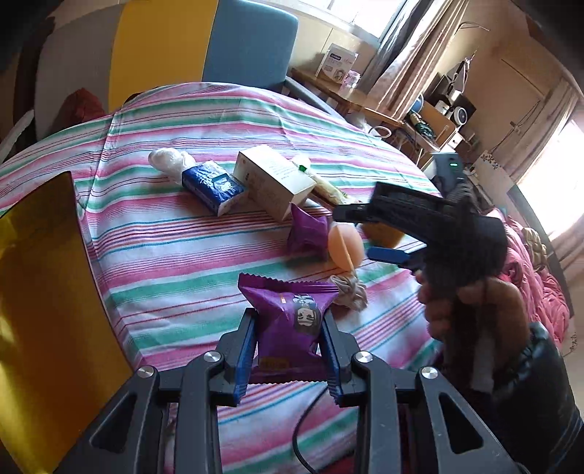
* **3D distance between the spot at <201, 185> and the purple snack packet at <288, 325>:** 20 cm.
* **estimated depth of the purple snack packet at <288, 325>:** 10 cm.
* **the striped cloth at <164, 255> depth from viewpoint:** 20 cm.
